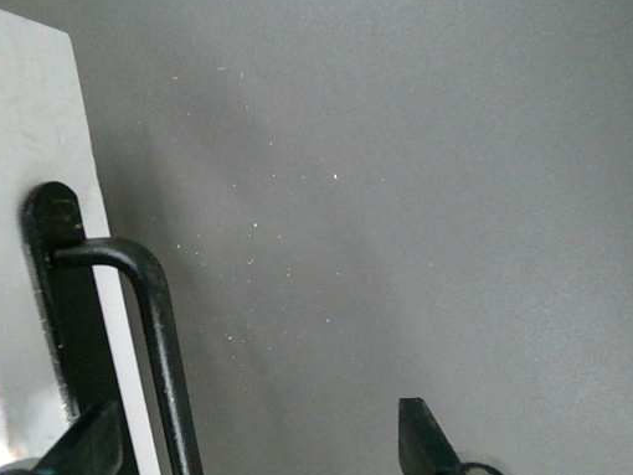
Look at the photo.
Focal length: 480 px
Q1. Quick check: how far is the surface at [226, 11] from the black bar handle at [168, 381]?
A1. 22.2 cm

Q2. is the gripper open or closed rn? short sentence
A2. The gripper looks open, with its fingers well apart.

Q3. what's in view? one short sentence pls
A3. A white panel with a black handle, a plain grey surface with small white specks, and dark gripper parts at the bottom edge.

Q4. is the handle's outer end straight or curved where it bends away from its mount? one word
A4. Curved

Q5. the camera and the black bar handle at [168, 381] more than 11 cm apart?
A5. Yes

